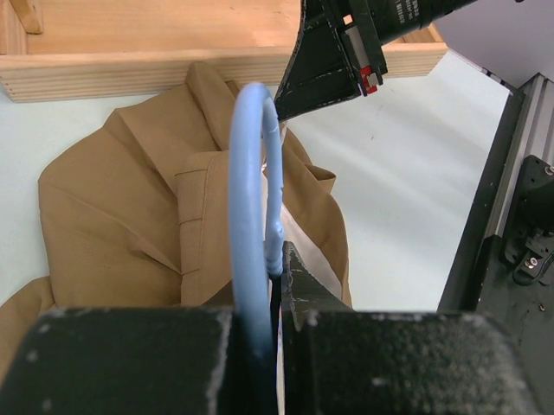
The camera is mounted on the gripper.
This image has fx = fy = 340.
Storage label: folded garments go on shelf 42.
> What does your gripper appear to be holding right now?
It appears to be holding a blue looped object.
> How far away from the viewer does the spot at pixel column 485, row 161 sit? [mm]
500
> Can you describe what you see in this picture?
A blue looped object is in front of my wrist camera, with tan fabric on a white surface behind it, a light wooden frame or tray at the top, and another black robotic arm reaching in.
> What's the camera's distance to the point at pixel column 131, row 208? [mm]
334
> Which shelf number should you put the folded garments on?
They should go on shelf 42.
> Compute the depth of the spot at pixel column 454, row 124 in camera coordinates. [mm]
515
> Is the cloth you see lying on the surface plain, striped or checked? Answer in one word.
Plain
